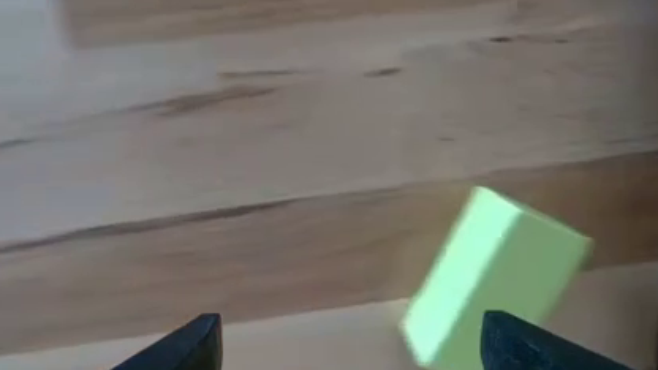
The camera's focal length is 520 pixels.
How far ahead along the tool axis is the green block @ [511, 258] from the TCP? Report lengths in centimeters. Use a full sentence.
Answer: The approach-axis offset between the TCP and the green block @ [511, 258] is 5.3 centimeters.
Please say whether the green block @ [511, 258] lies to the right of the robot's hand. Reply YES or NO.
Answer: YES.
